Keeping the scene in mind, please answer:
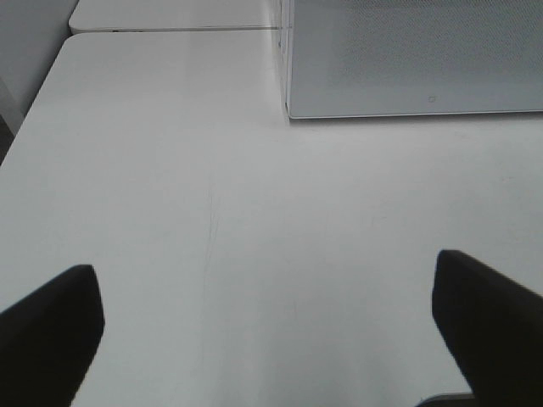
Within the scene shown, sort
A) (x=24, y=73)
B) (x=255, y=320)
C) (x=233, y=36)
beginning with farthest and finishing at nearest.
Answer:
(x=233, y=36)
(x=24, y=73)
(x=255, y=320)

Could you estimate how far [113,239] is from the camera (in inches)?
17.23

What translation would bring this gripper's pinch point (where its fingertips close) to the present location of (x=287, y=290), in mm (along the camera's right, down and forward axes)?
(16, 68, 275)

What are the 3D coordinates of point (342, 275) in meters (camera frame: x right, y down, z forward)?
(0.070, 0.087, 0.406)

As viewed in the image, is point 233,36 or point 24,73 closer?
point 24,73

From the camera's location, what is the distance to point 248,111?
572 millimetres

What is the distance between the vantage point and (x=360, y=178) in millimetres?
486

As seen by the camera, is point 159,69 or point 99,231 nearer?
point 99,231

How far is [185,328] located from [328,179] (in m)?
0.227

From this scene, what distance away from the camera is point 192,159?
0.514 metres

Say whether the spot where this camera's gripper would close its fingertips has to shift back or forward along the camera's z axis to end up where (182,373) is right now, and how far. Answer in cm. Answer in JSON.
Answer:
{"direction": "forward", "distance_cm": 22.8}

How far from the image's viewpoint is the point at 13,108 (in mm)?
576

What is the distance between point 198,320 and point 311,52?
1.000ft

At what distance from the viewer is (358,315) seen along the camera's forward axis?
378mm

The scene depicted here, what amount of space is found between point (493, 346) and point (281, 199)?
1.234ft

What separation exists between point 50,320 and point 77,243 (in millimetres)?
373

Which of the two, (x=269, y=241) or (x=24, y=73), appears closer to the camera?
(x=269, y=241)

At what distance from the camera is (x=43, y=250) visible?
0.431 m

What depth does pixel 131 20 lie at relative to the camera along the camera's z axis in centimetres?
74.7

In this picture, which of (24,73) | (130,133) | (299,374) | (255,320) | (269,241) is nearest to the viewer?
(299,374)

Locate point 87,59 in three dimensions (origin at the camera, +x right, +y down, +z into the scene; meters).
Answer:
(-0.286, -0.197, 0.664)

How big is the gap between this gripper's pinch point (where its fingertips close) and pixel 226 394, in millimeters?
258

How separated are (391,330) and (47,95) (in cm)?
55.0

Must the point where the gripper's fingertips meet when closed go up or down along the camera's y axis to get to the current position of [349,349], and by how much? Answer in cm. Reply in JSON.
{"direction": "down", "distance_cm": 10.9}

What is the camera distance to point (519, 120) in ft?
1.791

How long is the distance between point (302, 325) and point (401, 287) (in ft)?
0.335

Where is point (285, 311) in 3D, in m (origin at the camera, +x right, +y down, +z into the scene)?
(0.014, 0.115, 0.382)
